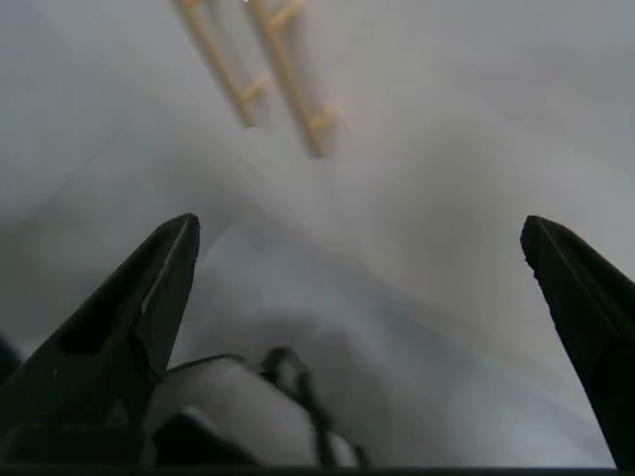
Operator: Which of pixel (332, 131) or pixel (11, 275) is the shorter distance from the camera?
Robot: pixel (332, 131)
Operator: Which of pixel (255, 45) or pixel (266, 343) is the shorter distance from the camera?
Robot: pixel (255, 45)
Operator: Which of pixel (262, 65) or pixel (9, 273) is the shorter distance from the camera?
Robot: pixel (262, 65)
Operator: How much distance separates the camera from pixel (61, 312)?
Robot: 0.874 m
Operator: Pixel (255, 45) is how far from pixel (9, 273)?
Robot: 0.622 m
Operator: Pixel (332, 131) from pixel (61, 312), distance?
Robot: 0.700 m
